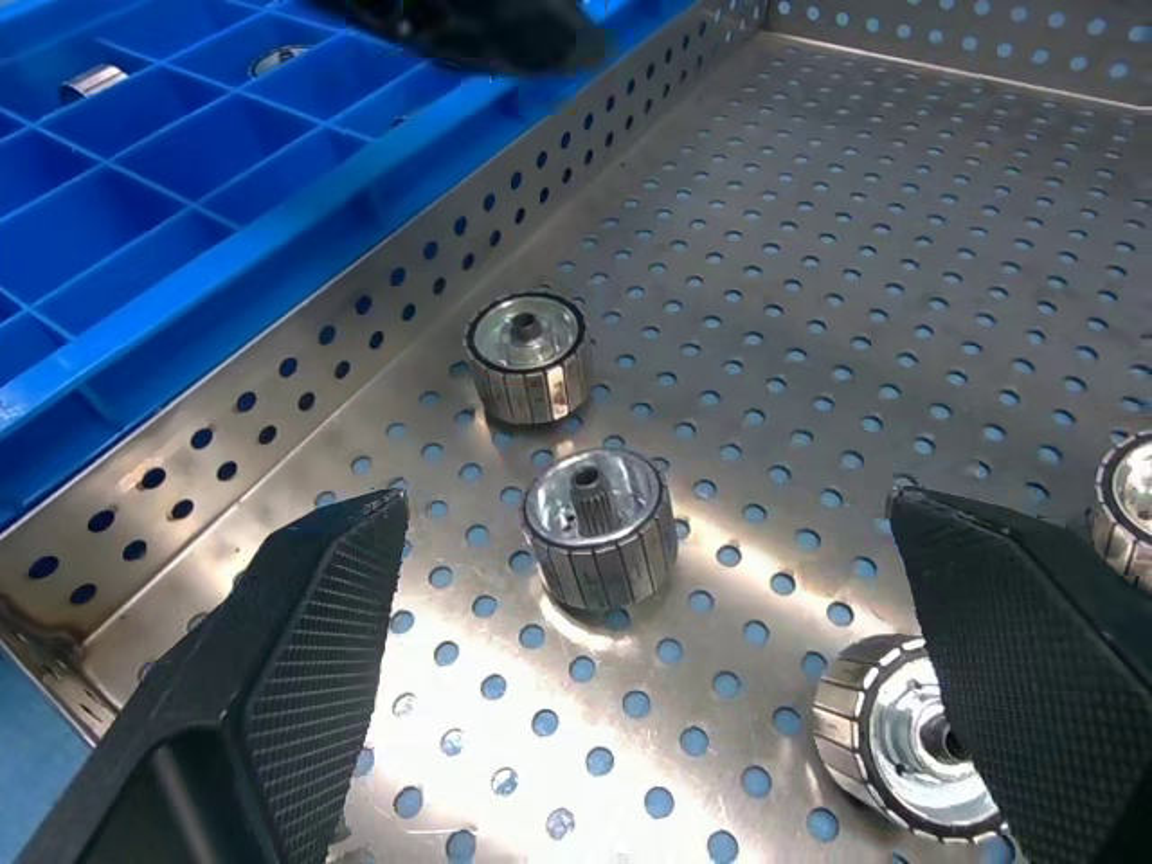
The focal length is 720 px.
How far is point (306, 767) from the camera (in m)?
0.067
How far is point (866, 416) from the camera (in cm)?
24.6
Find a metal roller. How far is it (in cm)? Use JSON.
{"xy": [598, 512], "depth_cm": 19.3}
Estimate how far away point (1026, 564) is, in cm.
7.2
